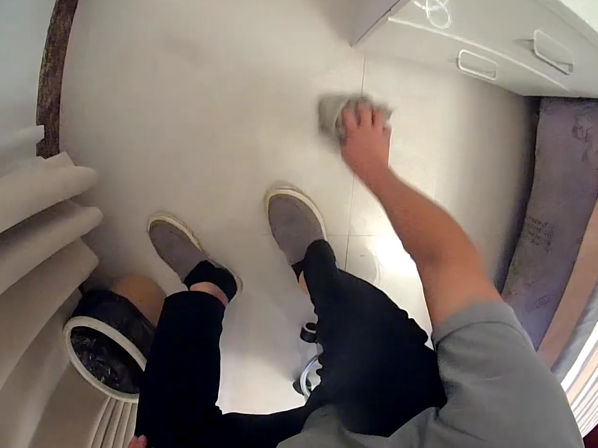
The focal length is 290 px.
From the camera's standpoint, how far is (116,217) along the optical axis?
0.63 metres

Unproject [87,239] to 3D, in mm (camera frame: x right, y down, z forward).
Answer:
(-555, 37, 613)

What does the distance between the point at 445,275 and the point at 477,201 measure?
44.5 cm

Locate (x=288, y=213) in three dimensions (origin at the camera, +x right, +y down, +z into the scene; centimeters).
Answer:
(-2.3, -2.4, 63.6)

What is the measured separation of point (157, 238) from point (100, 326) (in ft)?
0.82

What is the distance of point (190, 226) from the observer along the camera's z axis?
67.7cm

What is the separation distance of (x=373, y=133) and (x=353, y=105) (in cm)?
9.0

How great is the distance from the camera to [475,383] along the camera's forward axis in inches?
6.54

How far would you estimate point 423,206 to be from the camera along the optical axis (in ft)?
1.24

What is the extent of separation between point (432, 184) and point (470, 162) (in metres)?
0.11

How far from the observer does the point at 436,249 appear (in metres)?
0.33

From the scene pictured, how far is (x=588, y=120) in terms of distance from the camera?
0.36m

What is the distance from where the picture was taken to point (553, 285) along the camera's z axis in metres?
0.51

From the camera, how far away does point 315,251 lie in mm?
535

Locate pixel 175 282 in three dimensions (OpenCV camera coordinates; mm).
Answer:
(-279, 127, 603)

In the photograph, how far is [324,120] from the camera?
0.58m
